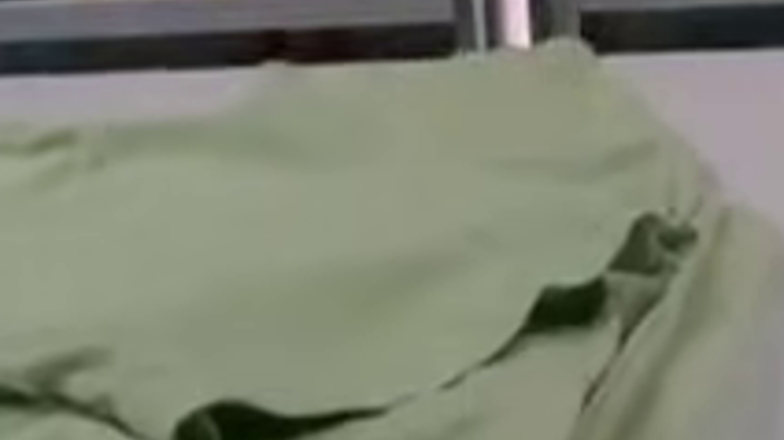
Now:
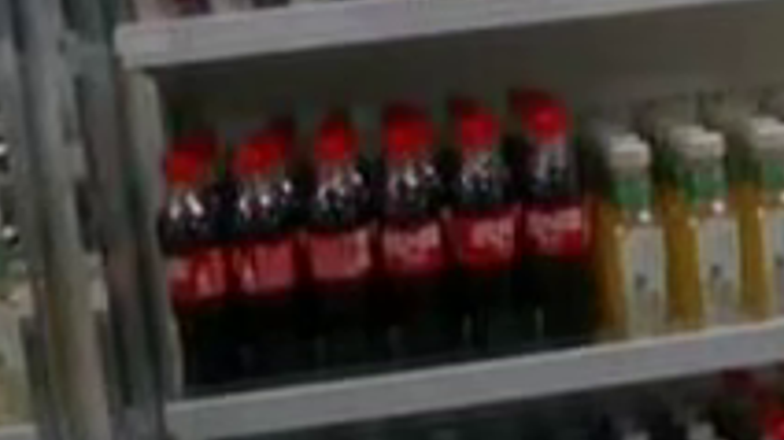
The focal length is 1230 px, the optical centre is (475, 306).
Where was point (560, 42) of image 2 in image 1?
out of view
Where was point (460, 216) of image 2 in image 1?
out of view
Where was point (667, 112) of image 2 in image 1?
out of view
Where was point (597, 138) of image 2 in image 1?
out of view
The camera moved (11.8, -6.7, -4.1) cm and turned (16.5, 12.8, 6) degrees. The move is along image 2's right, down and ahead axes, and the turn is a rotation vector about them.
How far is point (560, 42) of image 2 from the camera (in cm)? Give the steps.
Same point in image 1: out of view, so can't triangulate
Estimated depth ~ 147.1 cm
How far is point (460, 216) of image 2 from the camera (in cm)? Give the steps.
Same point in image 1: out of view, so can't triangulate
Estimated depth ~ 118.2 cm
